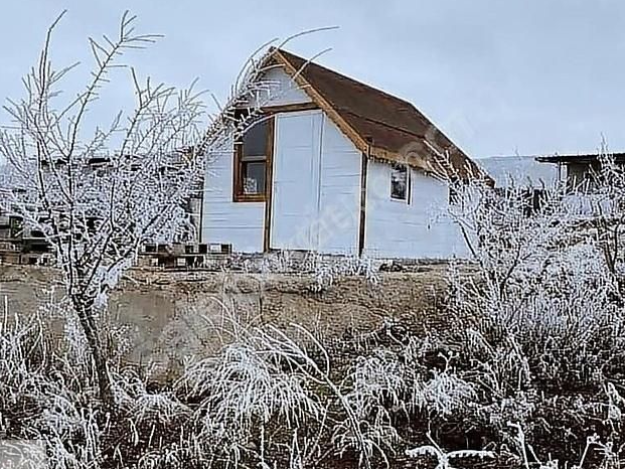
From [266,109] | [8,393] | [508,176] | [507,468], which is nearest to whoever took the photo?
[507,468]

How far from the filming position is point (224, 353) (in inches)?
153

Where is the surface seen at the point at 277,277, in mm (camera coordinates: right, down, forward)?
(-216, 262, 4764)

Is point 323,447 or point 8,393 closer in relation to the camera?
point 323,447

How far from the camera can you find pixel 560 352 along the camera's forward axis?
3.84 meters

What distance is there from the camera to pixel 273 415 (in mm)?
3369

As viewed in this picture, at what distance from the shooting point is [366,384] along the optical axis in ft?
10.8

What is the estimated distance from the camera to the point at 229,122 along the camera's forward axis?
4.09 metres

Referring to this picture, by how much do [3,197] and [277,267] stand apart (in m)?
2.35

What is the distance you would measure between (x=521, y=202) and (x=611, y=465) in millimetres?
2634

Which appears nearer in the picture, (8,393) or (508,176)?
(8,393)

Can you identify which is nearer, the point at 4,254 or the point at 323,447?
the point at 323,447

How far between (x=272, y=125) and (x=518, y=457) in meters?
7.10

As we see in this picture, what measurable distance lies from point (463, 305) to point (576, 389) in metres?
1.17

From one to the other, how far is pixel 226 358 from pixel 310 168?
560 centimetres

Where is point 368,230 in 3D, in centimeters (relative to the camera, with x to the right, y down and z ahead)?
(64, -4, 879)

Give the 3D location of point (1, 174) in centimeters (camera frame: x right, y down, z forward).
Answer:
(-190, -37, 477)

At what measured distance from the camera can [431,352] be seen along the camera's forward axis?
13.5ft

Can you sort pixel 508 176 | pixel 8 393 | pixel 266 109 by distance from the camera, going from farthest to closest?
pixel 266 109 > pixel 508 176 > pixel 8 393

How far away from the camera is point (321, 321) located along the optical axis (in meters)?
4.60

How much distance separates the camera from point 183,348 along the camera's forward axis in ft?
13.7

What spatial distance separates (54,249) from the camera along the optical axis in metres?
3.67

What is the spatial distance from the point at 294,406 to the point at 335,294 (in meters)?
1.51
